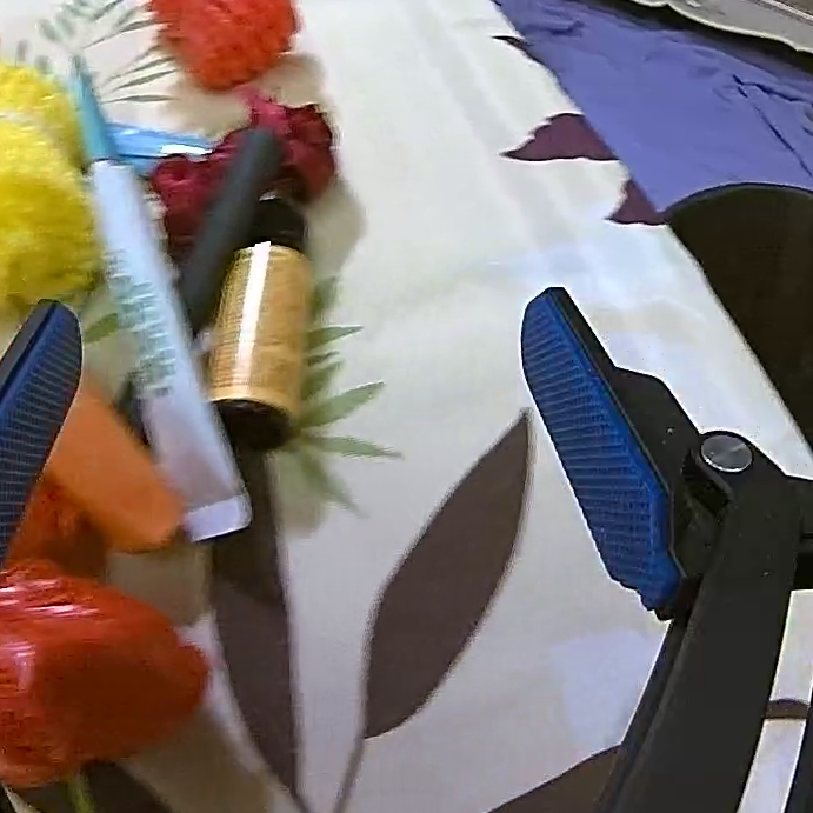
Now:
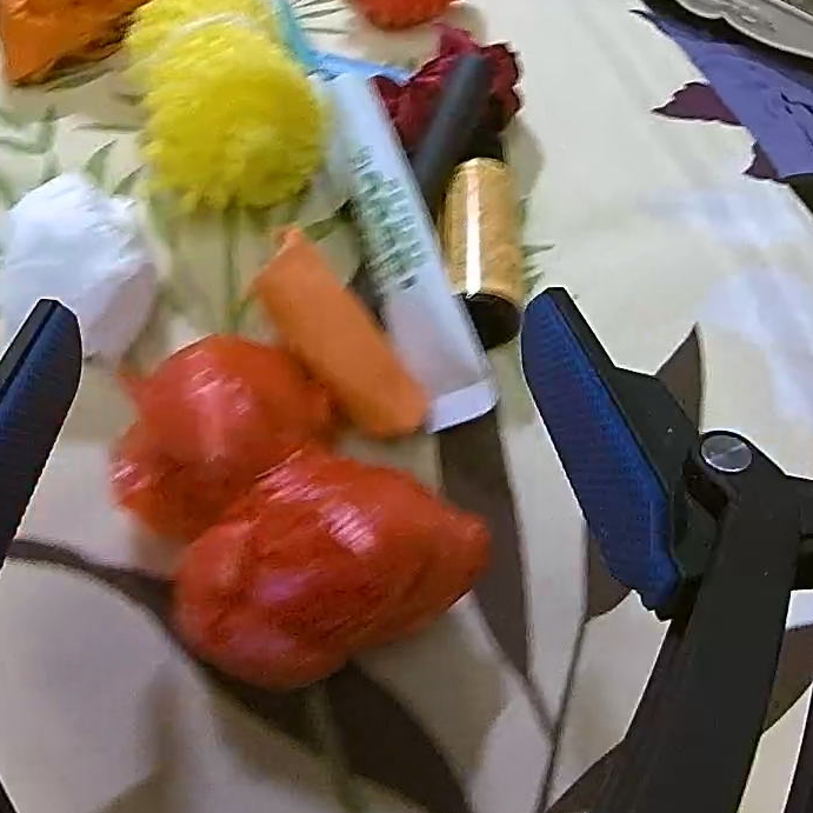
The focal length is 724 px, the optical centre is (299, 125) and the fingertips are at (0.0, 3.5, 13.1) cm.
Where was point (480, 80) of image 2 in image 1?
[273, 154]
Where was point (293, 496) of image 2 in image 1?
[7, 615]
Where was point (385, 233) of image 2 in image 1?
[140, 338]
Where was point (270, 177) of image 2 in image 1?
[49, 275]
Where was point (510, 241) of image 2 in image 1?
[282, 339]
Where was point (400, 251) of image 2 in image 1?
[154, 357]
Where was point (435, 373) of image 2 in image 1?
[192, 485]
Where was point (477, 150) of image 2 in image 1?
[261, 232]
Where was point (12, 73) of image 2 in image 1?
out of view
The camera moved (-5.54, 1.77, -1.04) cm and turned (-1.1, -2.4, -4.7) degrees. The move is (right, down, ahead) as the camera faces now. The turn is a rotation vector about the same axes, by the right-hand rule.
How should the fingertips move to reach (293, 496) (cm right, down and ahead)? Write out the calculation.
In image 1: (7, 615)
Lens distortion: too large to triangulate
Depth ≈ 11.0 cm
Right of the camera ≈ -0.1 cm
Down from the camera ≈ 6.2 cm
From the fingertips = (right, down, depth) − fingertips = (-0.1, 6.2, 11.0) − (0.0, 3.5, 13.1) = (-0.1, 2.7, -2.1) cm
Is that point where the fingertips would close? no
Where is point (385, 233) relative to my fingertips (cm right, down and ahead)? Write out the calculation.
In image 1: (140, 338)
Lens distortion: small
Corrected for the turn = (140, 338) rotated by (1.1, 2.4, 4.7) degrees = (156, 309)
Shift in x = 156 − 385 = -229 px
Pixels from centre = 156 − 299 = -143 px
Depth = (focal length × move right − pixels from centre × move ahead) ÷ shift = (724 × (-5.54) − (-143) × (-1.04)) ÷ (-229) = (-4010.96 − 148.72) ÷ (-229) = -4159.68 ÷ (-229) = 18.2 cm
Right of the camera = (x − centre x) × depth ÷ focal length = (385 − 299) × 18.2 ÷ 724 = 2.2 cm
Down from the camera = (y − centre y) × depth ÷ focal length = (233 − 125) × 18.2 ÷ 724 = 2.7 cm
From the fingertips = (right, down, depth) − fingertips = (2.2, 2.7, 18.2) − (0.0, 3.5, 13.1) = (2.2, -0.8, 5.1) cm
Is that point where the fingertips would close? no
